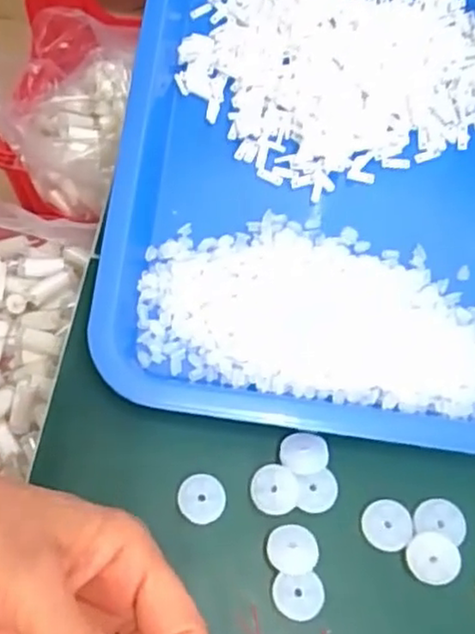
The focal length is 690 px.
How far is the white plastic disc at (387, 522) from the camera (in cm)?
30.1
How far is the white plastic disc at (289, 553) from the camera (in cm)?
29.2
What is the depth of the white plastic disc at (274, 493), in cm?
30.4
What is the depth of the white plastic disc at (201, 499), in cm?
30.8
